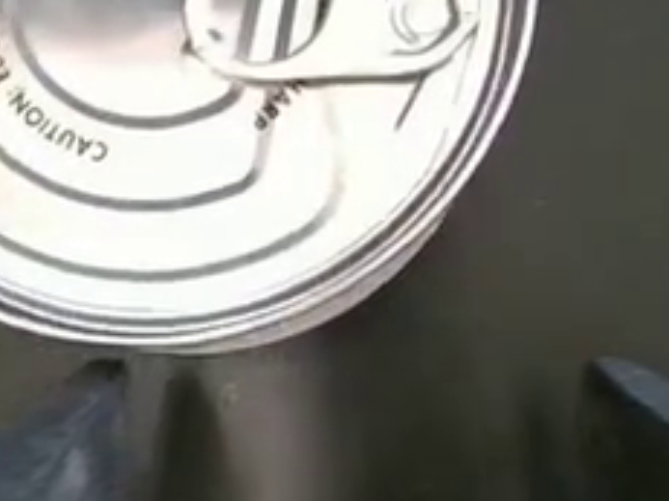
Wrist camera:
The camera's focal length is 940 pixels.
Estimate depth: the surface at (160, 44). No need to be exact.
Answer: 4 inches or so.
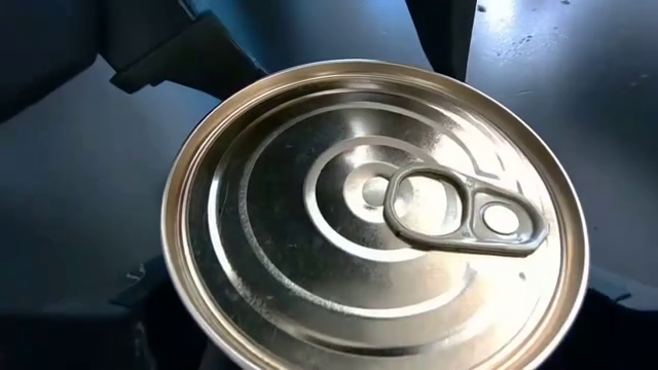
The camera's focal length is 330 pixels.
Estimate depth: the surface at (272, 221). No need to be exact.
Answer: 3 inches or so.
